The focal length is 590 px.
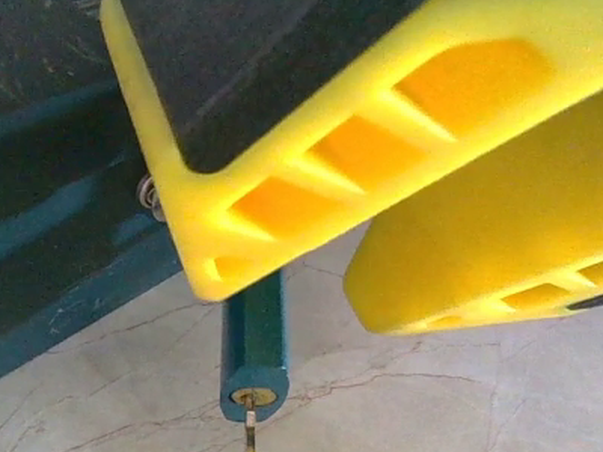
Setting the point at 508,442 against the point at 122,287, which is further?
the point at 508,442

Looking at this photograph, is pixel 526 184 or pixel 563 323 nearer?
pixel 526 184

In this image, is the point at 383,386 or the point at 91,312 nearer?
the point at 91,312

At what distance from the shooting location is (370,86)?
45 millimetres

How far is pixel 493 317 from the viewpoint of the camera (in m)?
0.104

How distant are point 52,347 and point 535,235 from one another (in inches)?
4.06

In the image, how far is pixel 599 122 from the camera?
9.0 centimetres

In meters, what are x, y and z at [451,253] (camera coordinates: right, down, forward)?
(0.025, 0.005, 0.101)

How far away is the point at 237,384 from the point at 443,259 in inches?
1.60

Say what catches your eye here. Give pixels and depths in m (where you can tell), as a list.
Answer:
- padlock (257,338): 0.098 m
- key (250,443)

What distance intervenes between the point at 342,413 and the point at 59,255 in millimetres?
81

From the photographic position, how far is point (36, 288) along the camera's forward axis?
105 mm

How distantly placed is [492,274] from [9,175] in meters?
0.073

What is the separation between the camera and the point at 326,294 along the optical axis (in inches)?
6.59

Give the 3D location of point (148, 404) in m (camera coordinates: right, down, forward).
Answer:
(-0.035, 0.041, 0.131)

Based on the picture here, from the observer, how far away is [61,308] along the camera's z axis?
119 mm

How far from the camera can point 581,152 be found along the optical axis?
0.298 ft

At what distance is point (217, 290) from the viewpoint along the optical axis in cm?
7.3
